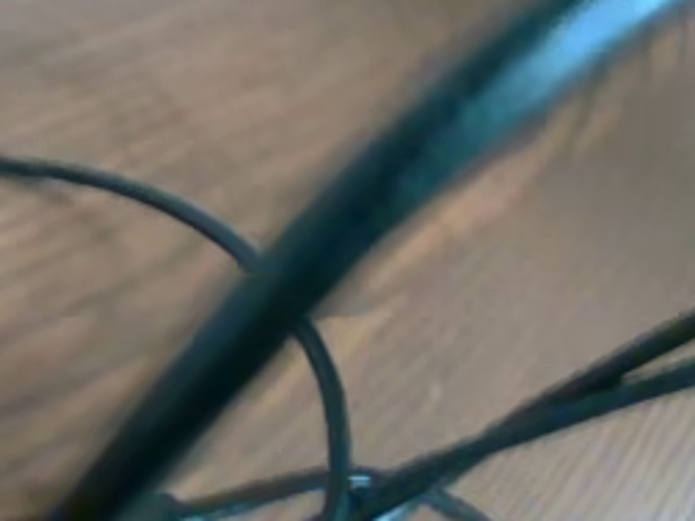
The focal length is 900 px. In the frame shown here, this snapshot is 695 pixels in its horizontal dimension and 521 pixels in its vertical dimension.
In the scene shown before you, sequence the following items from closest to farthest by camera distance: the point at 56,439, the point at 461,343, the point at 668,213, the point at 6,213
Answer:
1. the point at 56,439
2. the point at 6,213
3. the point at 461,343
4. the point at 668,213

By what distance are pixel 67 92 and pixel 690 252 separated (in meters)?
0.287

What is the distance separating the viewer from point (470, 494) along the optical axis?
0.278 m

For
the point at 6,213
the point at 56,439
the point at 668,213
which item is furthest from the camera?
the point at 668,213

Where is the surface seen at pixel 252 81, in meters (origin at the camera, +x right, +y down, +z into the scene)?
(-0.035, -0.063, 0.315)

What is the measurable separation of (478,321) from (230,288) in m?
0.098

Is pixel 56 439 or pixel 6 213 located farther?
pixel 6 213

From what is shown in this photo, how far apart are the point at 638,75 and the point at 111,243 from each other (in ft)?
1.074

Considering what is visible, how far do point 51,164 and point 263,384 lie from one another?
0.087 metres

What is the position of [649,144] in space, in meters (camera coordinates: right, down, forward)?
(0.139, -0.054, 0.454)

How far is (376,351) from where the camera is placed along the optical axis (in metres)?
0.285

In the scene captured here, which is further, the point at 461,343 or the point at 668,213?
the point at 668,213

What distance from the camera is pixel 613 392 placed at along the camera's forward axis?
34.3 cm

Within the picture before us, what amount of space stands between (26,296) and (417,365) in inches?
5.03

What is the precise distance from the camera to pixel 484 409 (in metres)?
0.299

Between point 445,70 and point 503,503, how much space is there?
0.186 meters

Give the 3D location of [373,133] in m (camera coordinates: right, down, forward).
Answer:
(0.008, -0.047, 0.340)

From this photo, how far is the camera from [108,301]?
0.236m

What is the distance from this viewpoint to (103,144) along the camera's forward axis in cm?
26.2

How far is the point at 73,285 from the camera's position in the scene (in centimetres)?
23.2

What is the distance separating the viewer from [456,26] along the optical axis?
411 millimetres

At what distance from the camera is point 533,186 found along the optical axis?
1.250 ft
